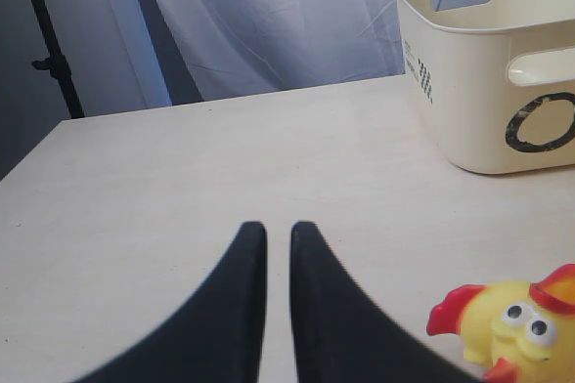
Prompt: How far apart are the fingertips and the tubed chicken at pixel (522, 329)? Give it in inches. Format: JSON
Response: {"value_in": 6.8}

